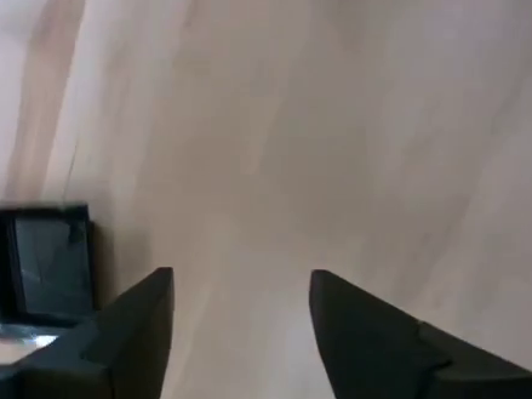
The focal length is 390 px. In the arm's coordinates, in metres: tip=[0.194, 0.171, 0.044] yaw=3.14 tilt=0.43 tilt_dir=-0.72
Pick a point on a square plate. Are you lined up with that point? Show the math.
Square plate: pixel (36, 267)
Spot straight below the gripper: (280, 262)
Offset right in the picture ≈ -0.113 m
Offset up in the picture ≈ -0.006 m
Picture right, in the arm's axes = (cos(yaw), sin(yaw)) = (cos(3.14), sin(3.14)) = (-1.000, 0.002)
Picture up, in the arm's axes = (-sin(yaw), cos(yaw)) = (-0.002, -1.000)
Move = offset right × picture right + offset up × picture up = -0.113 × (-1.000, 0.002) + (-0.006) × (-0.002, -1.000) = (0.113, 0.006) m
Target = tip + move = (0.194, 0.171) + (0.113, 0.006) = (0.307, 0.177) m
Distance to move = √(0.113² + 0.006²) = 0.113 m
Lined up (within 0.02 m)? 0.113 ≥ 0.02, so no
